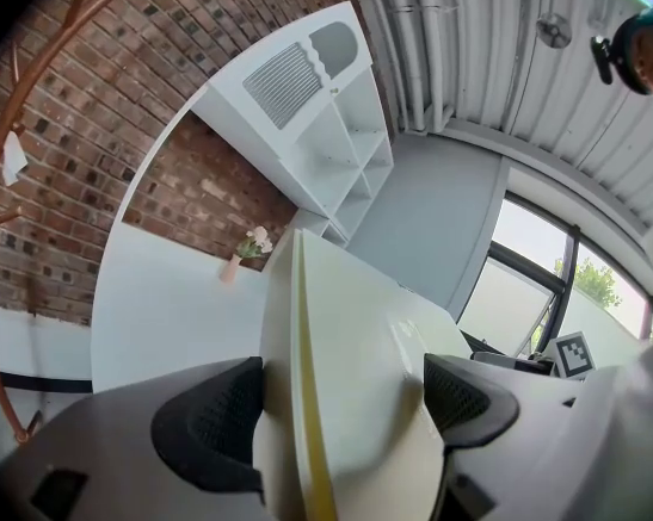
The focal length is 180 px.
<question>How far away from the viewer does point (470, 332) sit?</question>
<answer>roughly 117.7 cm</answer>
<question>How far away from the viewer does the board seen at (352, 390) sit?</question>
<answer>roughly 8.1 cm</answer>
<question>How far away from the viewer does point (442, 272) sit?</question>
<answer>roughly 109.1 cm</answer>
